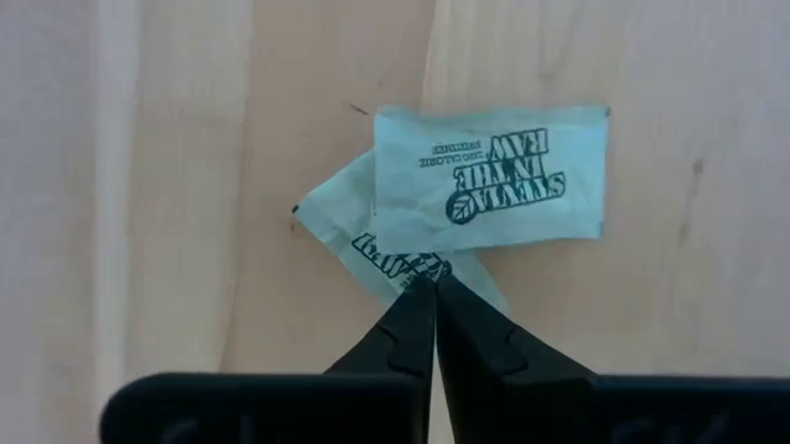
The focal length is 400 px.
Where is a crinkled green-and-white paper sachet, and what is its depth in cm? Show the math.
Location: (491, 176)
Edges: (376, 180), (604, 179)
Size in the image = sqrt((604 - 376)^2 + (180 - 179)^2) = 228 px
Real size ≈ 6.0 cm
Depth = focal length * real size / size in the image = 400 * 6.0 / 228 = 10.5 cm
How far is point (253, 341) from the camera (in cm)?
12.4
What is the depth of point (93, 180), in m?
0.123
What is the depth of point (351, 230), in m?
0.111
